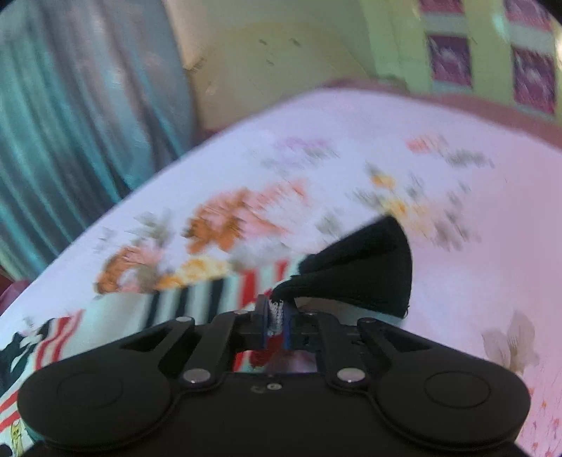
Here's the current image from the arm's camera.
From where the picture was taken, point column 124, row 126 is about 1.10 metres away.
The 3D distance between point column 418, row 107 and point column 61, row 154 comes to 1.56 metres.
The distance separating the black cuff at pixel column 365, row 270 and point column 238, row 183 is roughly 0.27 metres.
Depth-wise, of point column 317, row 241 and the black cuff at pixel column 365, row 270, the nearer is the black cuff at pixel column 365, row 270.
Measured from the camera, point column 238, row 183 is 0.36 metres away.
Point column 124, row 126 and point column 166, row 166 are 0.34 metres apart.
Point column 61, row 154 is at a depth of 1.00 metres.
